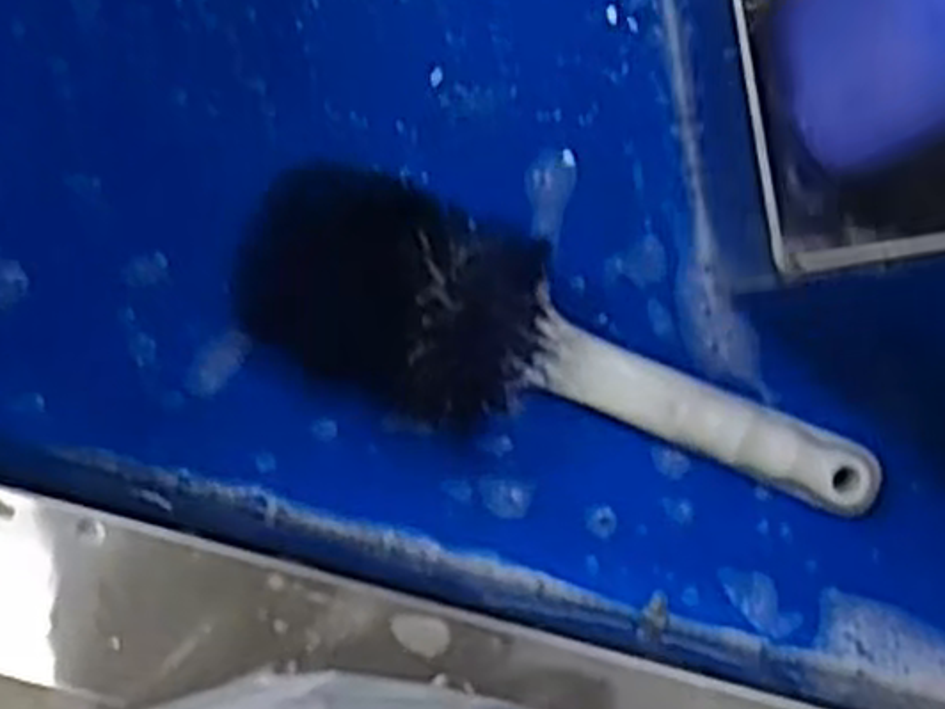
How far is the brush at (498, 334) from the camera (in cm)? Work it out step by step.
Edges: (245, 228), (876, 501)
True size parallel to the image plane ≈ 26.8 cm
Apparent size = √((876 - 245)² + (501 - 228)²) = 688 px
Focal length ≈ 1330 px
Depth = focal length · true size / apparent size = 1330 · 26.8 / 688 = 51.8 cm
